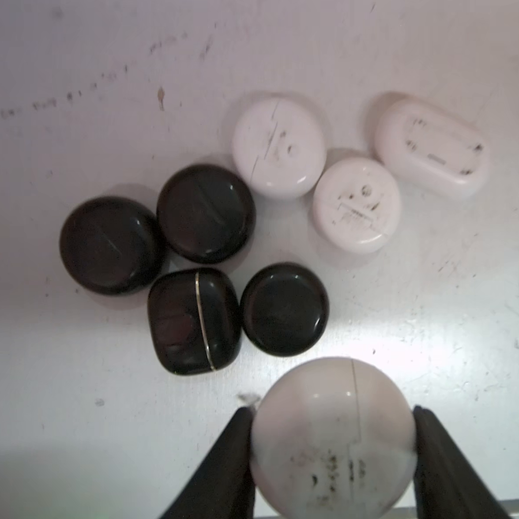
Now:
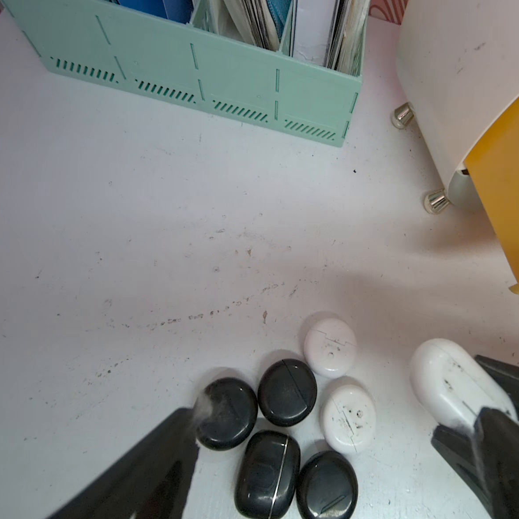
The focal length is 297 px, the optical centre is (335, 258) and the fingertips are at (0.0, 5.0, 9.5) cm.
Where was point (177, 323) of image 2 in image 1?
[17, 116]
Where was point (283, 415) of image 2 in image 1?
[196, 248]
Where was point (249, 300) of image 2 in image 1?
[129, 69]
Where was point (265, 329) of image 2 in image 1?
[164, 119]
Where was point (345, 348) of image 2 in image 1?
[301, 144]
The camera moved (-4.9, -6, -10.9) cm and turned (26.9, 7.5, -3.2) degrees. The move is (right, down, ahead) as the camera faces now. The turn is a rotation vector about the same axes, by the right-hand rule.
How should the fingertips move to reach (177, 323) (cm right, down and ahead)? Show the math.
Same point in image 1: (17, 116)
Lens distortion: small
Without the rotation = (17, 116) rotated by (-26.9, -7.5, 3.2) degrees = (-25, 237)
Parallax in x = -25 - 177 = -202 px
Pixels from centre = -25 - 335 = -360 px
Depth = (focal length × move right - pixels from centre × move ahead) / parallax = (297 × (-4.9) - (-360) × (-10.9)) / (-202) = (-1455.3 - 3924) / (-202) = -5379.3 / (-202) = 26.6 cm
Right of the camera ≈ -14.2 cm
Down from the camera ≈ 5.4 cm
From the fingertips = (right, down, depth) - fingertips = (-14.2, 5.4, 26.6) - (0.0, 5.0, 9.5) = (-14.2, 0.4, 17.1) cm
Between the fingers? no
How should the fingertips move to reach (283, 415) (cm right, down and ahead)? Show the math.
Same point in image 1: (196, 248)
Lens distortion: small
Without the rotation = (196, 248) rotated by (-26.9, -7.5, 3.2) degrees = (124, 391)
Parallax in x = 124 - 283 = -159 px
Pixels from centre = 124 - 335 = -211 px
Depth = (focal length × move right - pixels from centre × move ahead) / parallax = (297 × (-4.9) - (-211) × (-10.9)) / (-159) = (-1455.3 - 2299.9) / (-159) = -3755.2 / (-159) = 23.6 cm
Right of the camera ≈ -4.2 cm
Down from the camera ≈ 11.7 cm
From the fingertips = (right, down, depth) - fingertips = (-4.2, 11.7, 23.6) - (0.0, 5.0, 9.5) = (-4.2, 6.7, 14.1) cm
Between the fingers? no
